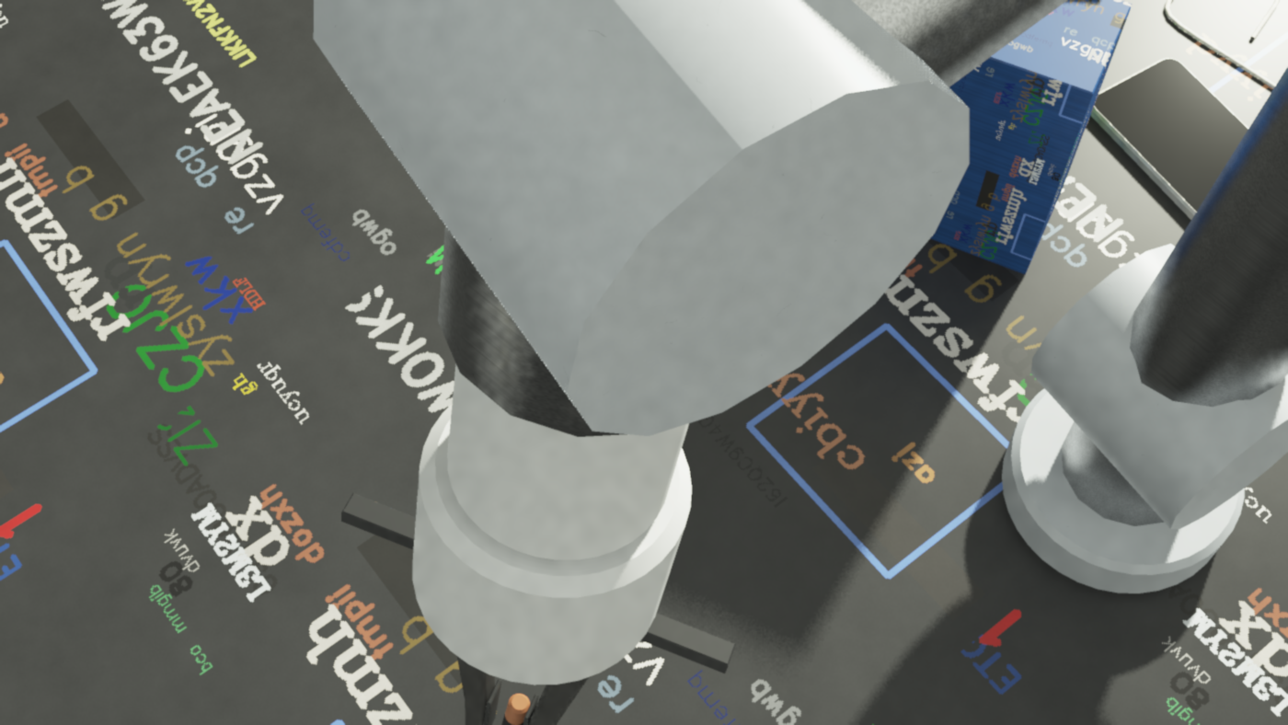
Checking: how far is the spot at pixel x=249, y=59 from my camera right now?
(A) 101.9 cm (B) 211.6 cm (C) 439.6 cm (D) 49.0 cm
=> A
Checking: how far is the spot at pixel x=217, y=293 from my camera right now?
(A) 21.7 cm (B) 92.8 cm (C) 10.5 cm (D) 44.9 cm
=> B
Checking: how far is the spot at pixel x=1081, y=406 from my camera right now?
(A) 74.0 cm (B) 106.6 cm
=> A
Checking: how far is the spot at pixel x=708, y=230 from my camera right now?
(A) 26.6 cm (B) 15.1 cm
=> A
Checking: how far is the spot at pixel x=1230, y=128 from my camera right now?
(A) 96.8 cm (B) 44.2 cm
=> A
